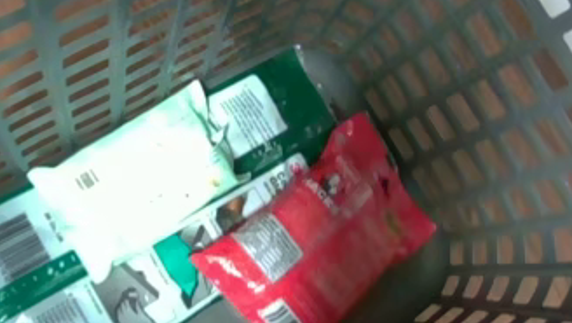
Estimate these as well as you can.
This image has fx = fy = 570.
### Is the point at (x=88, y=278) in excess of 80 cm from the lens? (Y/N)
N.

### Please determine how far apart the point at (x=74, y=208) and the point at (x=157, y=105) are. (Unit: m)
0.091 m.

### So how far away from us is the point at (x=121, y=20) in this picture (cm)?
25.8 cm.

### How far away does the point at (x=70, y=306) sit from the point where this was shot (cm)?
35.3 cm.

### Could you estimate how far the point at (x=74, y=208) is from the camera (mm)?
364 mm.

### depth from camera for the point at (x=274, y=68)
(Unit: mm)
439 mm.

